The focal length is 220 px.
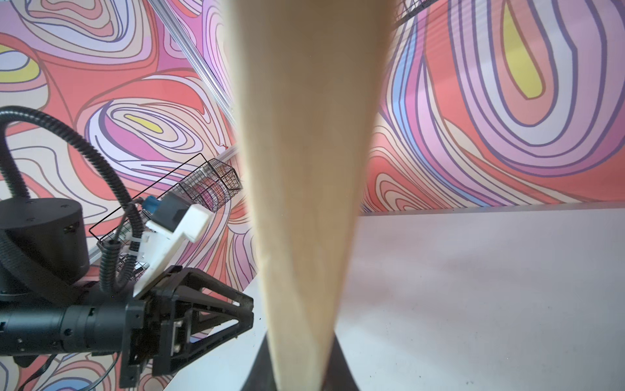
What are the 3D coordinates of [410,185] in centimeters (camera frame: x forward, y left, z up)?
(57.0, -28.5, 2.3)

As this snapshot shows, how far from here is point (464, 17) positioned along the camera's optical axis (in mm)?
346

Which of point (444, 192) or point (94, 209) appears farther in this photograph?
point (94, 209)

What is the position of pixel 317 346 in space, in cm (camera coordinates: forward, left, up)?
(6.9, -0.5, -4.5)

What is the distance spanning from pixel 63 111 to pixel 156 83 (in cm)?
24.0

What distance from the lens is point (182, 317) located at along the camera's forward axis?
0.203 metres

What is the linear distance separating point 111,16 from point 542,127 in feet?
3.517

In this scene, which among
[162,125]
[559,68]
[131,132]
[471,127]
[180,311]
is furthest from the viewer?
[162,125]

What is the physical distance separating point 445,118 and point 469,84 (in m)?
0.066

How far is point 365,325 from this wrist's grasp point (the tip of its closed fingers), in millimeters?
373

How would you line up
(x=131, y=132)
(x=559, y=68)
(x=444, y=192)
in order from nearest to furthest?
(x=559, y=68) < (x=444, y=192) < (x=131, y=132)

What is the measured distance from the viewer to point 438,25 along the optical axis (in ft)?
1.213

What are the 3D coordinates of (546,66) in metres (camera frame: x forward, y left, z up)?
(0.322, -0.361, 0.177)

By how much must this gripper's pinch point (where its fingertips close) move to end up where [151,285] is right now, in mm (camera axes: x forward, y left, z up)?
(112, 144, -29)

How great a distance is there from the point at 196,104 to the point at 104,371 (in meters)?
0.769

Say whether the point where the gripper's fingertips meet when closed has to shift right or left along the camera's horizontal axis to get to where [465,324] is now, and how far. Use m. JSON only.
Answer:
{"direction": "right", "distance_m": 0.239}

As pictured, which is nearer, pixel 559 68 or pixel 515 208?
pixel 559 68

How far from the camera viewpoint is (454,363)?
0.959ft

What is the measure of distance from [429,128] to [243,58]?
50.2 centimetres

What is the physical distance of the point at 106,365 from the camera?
57.6 centimetres

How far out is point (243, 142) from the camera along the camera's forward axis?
73mm

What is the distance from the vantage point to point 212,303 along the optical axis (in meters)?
0.216

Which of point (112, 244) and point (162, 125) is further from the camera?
point (162, 125)

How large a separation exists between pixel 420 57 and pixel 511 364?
456 millimetres

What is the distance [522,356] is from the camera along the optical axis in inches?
10.33

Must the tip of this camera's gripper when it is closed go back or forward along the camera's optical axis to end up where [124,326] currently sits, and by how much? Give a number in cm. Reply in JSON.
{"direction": "forward", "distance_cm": 8.2}

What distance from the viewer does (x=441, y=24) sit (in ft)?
1.202
